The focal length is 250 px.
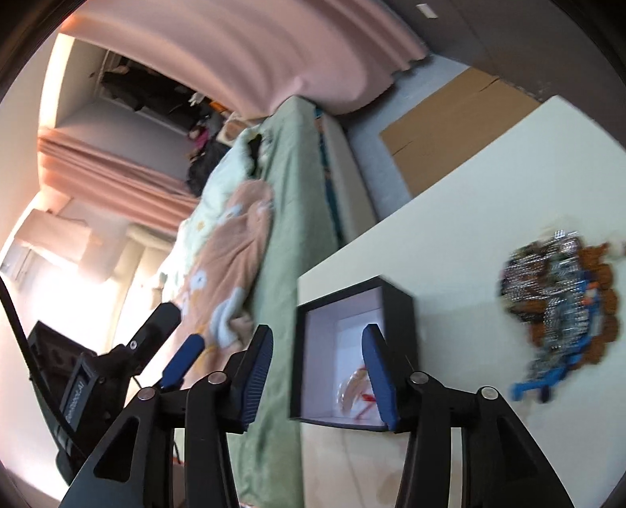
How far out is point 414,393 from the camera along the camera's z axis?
6.7cm

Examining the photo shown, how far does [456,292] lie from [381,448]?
0.499ft

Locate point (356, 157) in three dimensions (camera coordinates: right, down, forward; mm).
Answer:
(228, -522, 1242)

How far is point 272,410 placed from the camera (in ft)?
0.954

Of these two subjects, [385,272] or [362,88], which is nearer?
[385,272]

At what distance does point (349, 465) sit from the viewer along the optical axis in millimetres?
172

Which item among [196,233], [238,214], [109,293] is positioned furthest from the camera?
[109,293]

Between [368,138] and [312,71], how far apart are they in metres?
0.503

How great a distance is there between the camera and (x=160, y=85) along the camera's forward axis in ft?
4.735

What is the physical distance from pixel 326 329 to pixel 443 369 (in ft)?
0.432

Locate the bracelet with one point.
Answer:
[358,393]

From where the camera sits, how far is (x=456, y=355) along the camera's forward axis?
15.6cm

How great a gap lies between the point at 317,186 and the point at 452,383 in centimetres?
55.9

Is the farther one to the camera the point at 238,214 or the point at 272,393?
the point at 238,214

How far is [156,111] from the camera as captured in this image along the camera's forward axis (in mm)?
1477

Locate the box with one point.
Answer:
(356,349)

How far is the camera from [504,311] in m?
0.139

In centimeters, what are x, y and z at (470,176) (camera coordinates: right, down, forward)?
(15.6, -8.0, 20.1)

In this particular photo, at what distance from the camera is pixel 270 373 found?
333 millimetres
